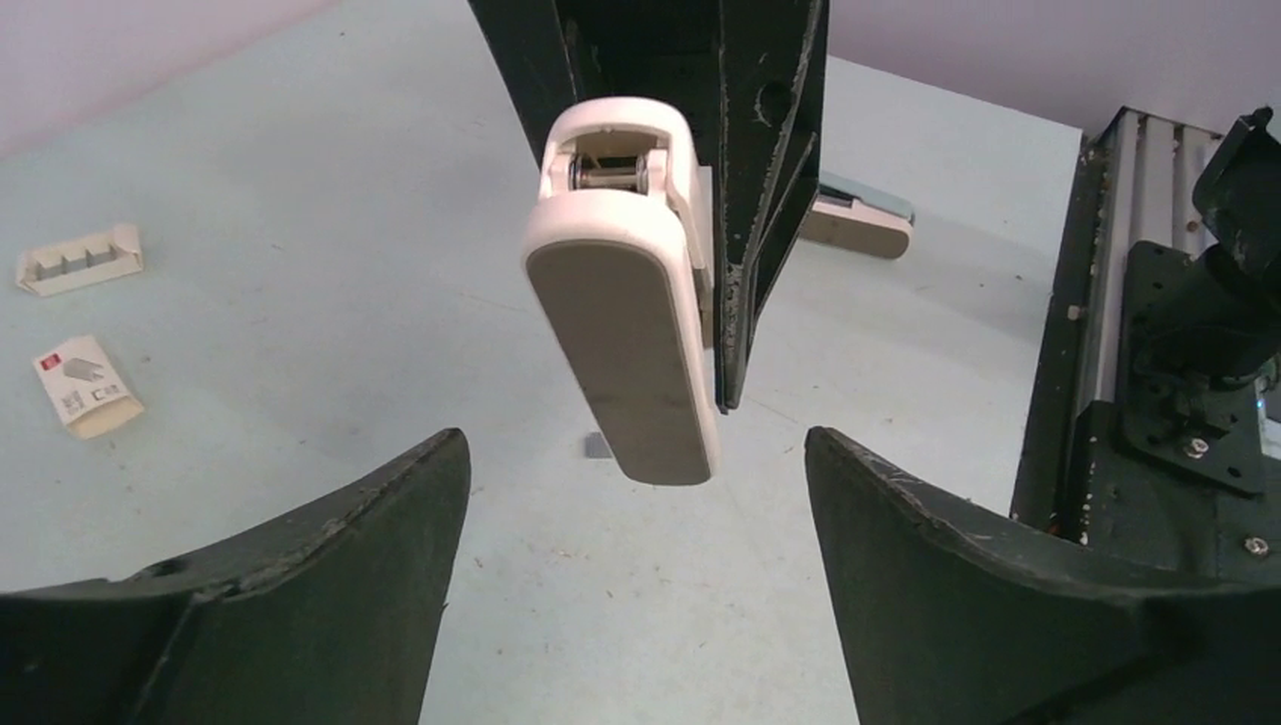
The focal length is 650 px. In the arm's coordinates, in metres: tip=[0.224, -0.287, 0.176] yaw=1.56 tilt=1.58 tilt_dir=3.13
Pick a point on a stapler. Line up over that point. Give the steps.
Stapler: pixel (627, 319)
Going straight down, the gripper lands at: (637, 442)
Gap right in the image ≈ -0.003 m
Gap up in the image ≈ 0.001 m
Image right, in the arm's axes = (cos(yaw), sin(yaw)) = (cos(1.56), sin(1.56)) = (0.011, 1.000)
Image up, in the arm's axes = (-sin(yaw), cos(yaw)) = (-1.000, 0.011)
Move = gap right * image right + gap up * image up = -0.003 * (0.011, 1.000) + 0.001 * (-1.000, 0.011) = (-0.001, -0.003) m
New position = tip + move = (0.224, -0.287) + (-0.001, -0.003) = (0.223, -0.290) m
Length of the move = sqrt((-0.001)^2 + (-0.003)^2) = 0.003 m
Lined up before moving (within 0.02 m)? 0.003 < 0.02, so yes
